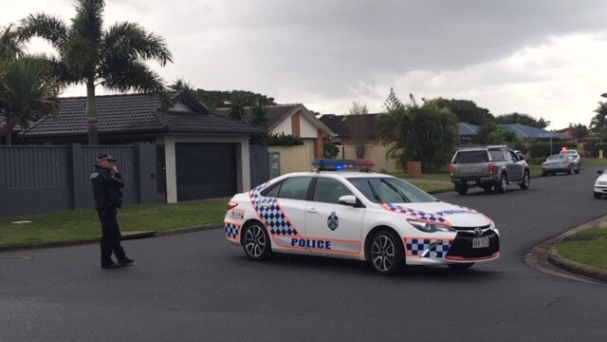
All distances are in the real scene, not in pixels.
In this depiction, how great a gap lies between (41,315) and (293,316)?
2.77 m

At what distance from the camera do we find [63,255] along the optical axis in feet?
44.3

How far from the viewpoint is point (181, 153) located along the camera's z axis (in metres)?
27.1

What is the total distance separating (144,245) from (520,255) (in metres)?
7.30

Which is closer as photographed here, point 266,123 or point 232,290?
point 232,290

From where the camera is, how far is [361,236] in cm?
1034

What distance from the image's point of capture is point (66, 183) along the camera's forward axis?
22.2 m

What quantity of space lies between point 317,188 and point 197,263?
2.36 m

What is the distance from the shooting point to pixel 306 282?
984 centimetres

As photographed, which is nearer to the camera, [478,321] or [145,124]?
[478,321]

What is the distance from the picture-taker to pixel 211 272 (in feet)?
35.6

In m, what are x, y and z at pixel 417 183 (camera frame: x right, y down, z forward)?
(5.52, 0.62, 35.09)

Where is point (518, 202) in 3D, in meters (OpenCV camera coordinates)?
(7.11, 1.05, 24.06)

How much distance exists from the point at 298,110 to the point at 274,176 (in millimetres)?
14758

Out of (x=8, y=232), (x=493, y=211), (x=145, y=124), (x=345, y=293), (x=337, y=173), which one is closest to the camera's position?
(x=345, y=293)

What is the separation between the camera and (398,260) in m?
9.92

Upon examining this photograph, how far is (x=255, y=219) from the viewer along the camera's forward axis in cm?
1174

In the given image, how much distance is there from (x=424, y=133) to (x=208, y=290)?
37382 mm

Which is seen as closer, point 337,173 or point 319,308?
point 319,308

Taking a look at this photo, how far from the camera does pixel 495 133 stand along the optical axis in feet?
198

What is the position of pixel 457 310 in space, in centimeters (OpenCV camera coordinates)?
(169, 153, 800)

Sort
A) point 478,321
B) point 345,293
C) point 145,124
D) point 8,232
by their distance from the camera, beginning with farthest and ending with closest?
point 145,124 → point 8,232 → point 345,293 → point 478,321

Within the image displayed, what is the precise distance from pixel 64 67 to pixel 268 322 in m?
20.2
